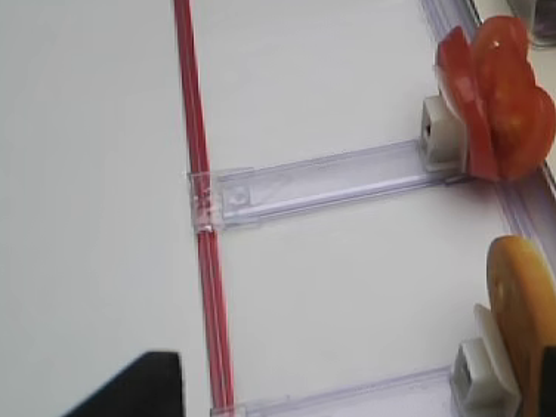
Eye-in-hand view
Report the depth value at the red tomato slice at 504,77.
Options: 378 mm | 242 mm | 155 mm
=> 378 mm
